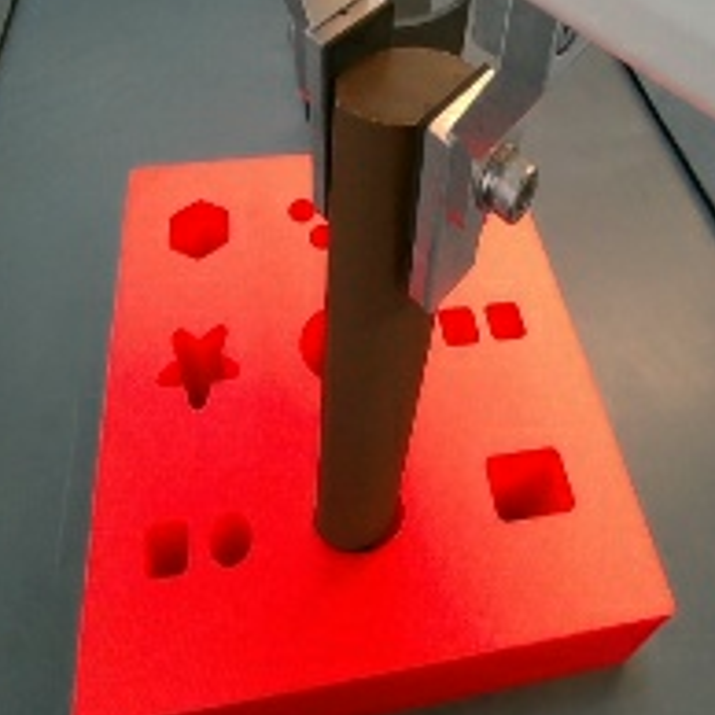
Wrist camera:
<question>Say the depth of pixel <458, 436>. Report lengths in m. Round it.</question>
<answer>0.26 metres</answer>
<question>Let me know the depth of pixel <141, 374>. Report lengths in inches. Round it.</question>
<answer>10 inches</answer>
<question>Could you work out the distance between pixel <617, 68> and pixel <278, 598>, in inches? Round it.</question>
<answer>18 inches</answer>
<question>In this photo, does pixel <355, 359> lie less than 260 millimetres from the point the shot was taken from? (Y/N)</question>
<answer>Y</answer>
